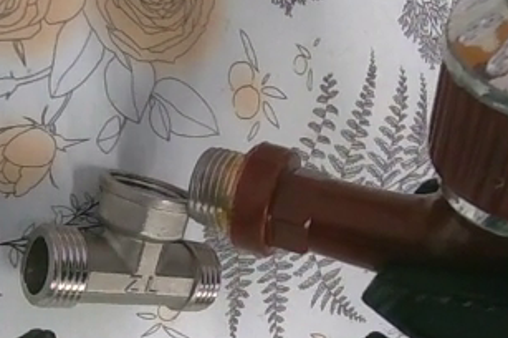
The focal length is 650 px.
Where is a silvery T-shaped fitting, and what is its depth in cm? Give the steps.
Pixel: (139, 264)
Edge pixels: (33, 237), (200, 242)
Size in pixels = sqrt((200 - 33)**2 + (242 - 237)**2) = 167 px
Real size ~ 4.5 cm
Depth = focal length * real size / size in pixels = 650 * 4.5 / 167 = 17.5 cm
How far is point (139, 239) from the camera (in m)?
0.160
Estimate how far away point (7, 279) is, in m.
0.161
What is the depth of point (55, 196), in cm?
16.4
